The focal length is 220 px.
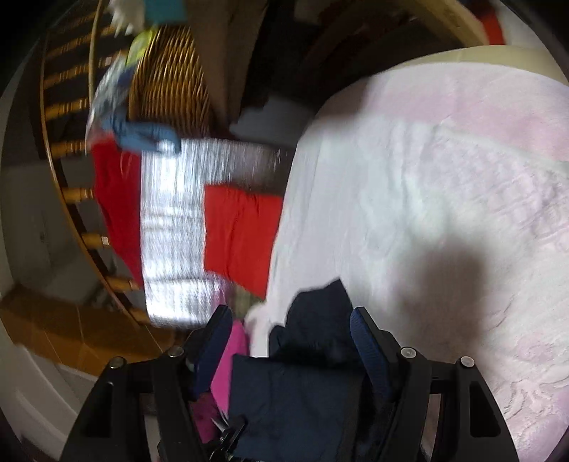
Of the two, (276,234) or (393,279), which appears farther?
(276,234)

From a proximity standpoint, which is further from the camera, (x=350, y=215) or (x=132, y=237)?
(x=132, y=237)

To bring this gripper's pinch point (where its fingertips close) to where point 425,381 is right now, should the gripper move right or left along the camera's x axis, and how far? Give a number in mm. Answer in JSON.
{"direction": "right", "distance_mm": 46}

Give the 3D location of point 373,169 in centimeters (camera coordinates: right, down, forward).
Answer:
(10.9, -10.1, 25.1)

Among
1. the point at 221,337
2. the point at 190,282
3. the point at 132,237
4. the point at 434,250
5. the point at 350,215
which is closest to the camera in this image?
the point at 221,337

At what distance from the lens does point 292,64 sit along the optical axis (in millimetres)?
517

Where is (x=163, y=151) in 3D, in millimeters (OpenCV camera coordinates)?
(-303, -237, 432)

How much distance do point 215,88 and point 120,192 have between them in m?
0.755

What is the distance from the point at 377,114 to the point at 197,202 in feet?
2.616

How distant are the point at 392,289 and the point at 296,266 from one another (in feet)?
0.965

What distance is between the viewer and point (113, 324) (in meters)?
0.968

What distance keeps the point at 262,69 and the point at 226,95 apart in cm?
38.4

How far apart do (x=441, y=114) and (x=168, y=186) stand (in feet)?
3.044

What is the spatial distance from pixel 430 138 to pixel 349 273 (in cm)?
20.1

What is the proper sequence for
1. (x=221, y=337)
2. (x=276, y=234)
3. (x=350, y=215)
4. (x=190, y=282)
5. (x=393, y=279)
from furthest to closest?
(x=190, y=282) > (x=276, y=234) > (x=350, y=215) > (x=393, y=279) > (x=221, y=337)

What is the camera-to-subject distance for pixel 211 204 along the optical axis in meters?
0.838

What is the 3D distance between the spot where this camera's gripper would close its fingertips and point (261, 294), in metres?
0.710

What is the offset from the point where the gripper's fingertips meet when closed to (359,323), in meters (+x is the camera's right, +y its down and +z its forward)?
(0.034, 0.001, -0.028)

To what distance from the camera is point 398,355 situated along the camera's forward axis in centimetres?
7.1

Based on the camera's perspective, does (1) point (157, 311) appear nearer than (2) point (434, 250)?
No

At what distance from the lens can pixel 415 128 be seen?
178 mm

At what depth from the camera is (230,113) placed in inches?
20.39

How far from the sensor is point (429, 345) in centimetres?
14.4

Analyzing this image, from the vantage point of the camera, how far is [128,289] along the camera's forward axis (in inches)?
38.35

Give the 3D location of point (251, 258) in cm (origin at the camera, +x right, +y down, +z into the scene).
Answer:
(-13.4, 3.6, 79.3)

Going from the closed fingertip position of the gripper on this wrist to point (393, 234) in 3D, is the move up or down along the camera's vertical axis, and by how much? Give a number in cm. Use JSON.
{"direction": "up", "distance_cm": 5.2}

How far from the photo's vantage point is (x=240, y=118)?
73.4 cm
